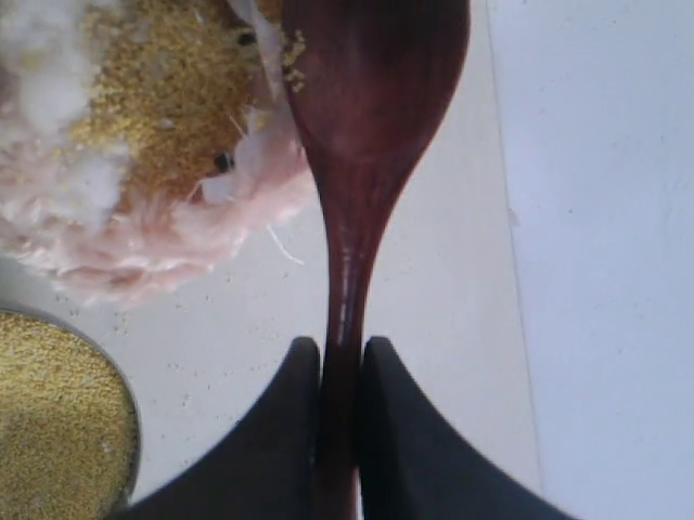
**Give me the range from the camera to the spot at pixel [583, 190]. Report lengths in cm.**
50.6 cm

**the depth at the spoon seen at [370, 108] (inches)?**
4.1 in

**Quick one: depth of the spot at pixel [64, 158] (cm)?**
12.2 cm

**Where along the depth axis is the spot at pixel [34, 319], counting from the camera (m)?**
0.221 m

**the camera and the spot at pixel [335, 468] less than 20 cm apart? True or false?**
true

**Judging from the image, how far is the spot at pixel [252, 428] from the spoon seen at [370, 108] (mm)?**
61 mm

